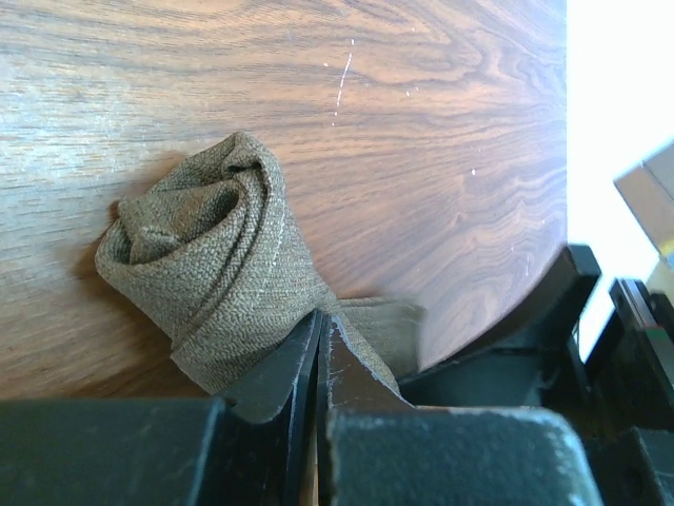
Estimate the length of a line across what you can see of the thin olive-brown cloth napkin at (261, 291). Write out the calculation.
Actual span ~ 5.4 cm
Opposite edges: (181, 369), (307, 248)
Span in pixels = sqrt((307 - 181)**2 + (369 - 248)**2) = 175 px
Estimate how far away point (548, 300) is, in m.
0.170
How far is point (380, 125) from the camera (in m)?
0.210
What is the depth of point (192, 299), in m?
0.105
